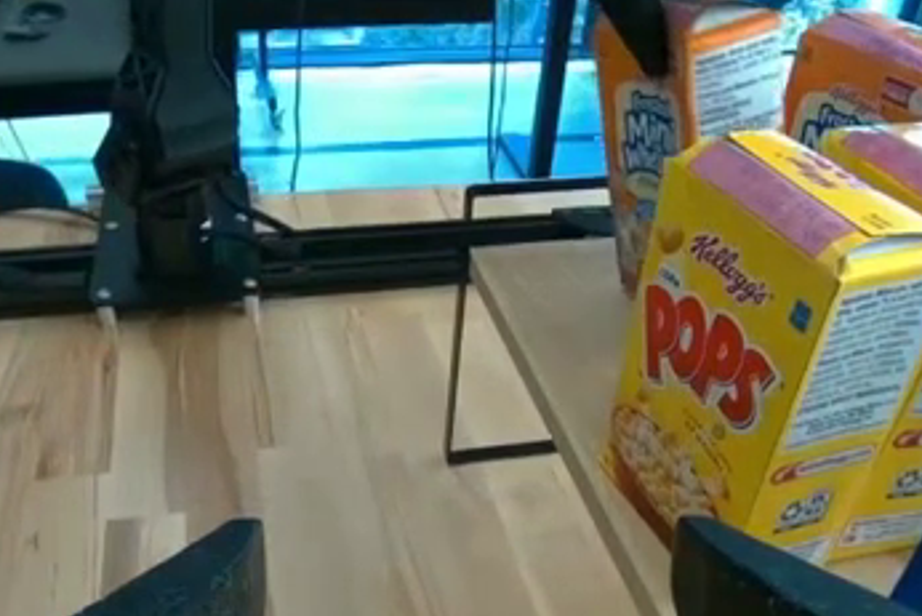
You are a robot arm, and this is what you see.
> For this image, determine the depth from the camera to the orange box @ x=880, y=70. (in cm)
33.2
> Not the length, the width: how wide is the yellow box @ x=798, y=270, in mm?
81
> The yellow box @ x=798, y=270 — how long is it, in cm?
12.3
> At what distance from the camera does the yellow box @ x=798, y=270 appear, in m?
0.210
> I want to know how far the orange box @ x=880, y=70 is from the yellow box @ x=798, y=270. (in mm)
179
